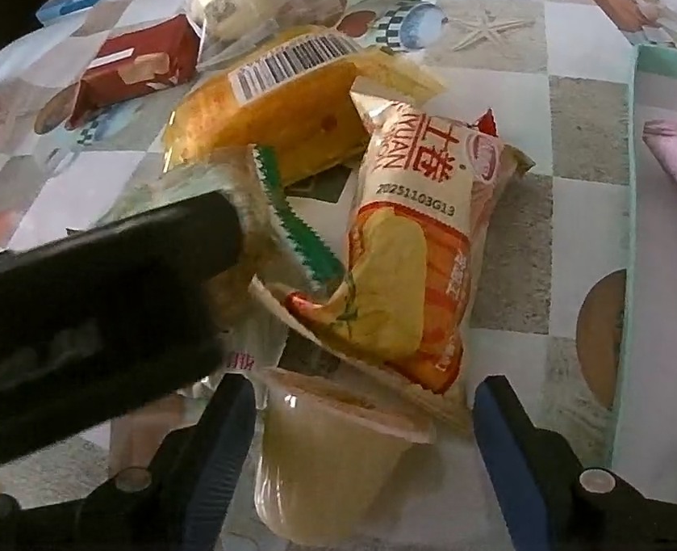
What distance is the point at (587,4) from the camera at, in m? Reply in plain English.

Depth: 0.220 metres.

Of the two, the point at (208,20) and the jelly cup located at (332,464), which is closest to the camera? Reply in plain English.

The jelly cup located at (332,464).

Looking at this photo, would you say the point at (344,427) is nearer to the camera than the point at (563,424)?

Yes.

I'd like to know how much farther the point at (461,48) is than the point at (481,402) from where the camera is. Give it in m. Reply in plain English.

The point at (461,48) is farther by 0.113 metres.

